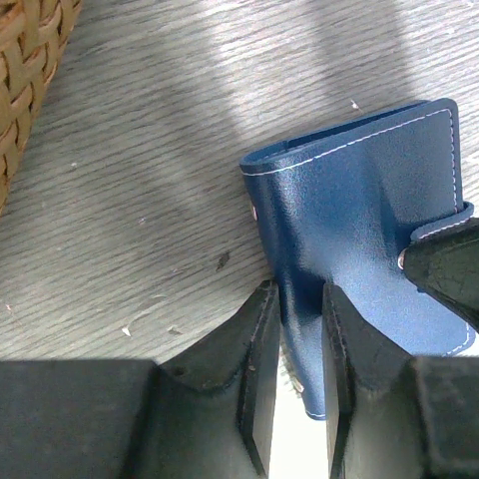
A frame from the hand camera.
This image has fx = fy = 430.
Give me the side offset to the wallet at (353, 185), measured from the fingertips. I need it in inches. About 0.7 inches to the right, I think.
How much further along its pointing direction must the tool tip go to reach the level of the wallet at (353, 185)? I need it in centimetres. Roughly 1.8 centimetres ahead of the tips.
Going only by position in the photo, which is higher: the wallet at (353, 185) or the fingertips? In the photo, the wallet at (353, 185) appears higher than the fingertips.
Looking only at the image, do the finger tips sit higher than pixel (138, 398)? Yes.
